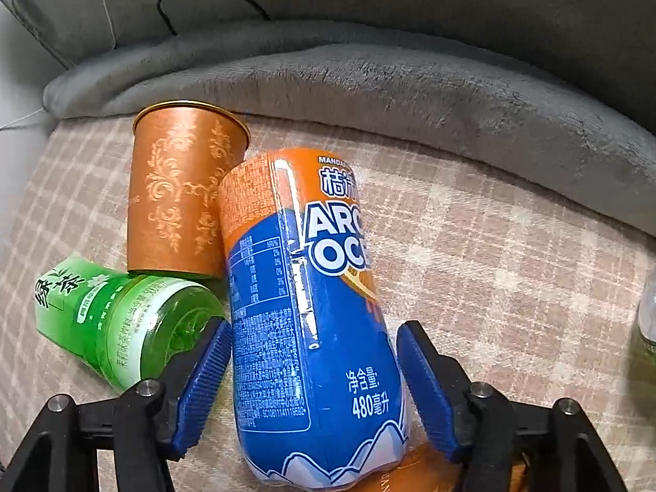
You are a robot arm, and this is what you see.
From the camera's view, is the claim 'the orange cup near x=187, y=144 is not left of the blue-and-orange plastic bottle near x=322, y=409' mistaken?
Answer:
yes
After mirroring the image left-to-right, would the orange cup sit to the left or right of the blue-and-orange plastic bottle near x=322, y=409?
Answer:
right
